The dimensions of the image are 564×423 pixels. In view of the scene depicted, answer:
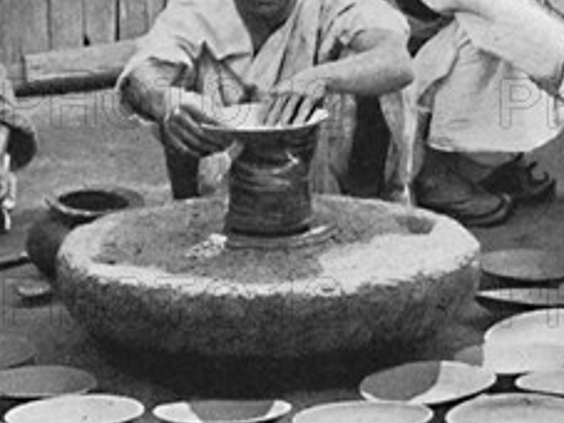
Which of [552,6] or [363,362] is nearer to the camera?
[363,362]

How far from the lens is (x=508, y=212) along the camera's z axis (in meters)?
9.45

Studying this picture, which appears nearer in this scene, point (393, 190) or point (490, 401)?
point (490, 401)

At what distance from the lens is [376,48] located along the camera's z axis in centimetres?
852

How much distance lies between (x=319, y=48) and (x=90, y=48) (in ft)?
10.1

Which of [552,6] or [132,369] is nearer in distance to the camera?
[132,369]

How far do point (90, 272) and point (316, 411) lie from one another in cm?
86

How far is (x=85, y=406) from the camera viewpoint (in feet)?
23.7

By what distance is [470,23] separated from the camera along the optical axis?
9191 millimetres

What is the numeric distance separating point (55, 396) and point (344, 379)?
863 millimetres

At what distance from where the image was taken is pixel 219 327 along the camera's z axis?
734cm

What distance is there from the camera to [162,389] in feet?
25.0

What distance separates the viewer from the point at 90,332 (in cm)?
776

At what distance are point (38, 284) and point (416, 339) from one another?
5.03 ft

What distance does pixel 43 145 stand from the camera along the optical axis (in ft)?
35.3

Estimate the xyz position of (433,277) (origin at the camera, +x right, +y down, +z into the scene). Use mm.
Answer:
(435, 189, 7487)

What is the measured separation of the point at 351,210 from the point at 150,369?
86 centimetres

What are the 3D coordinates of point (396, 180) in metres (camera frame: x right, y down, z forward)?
(0.39, -0.11, 8.93)

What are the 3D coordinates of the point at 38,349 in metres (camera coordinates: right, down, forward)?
(-0.75, 0.43, 8.03)

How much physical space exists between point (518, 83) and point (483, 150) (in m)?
0.27

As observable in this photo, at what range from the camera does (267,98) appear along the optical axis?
8.13 meters
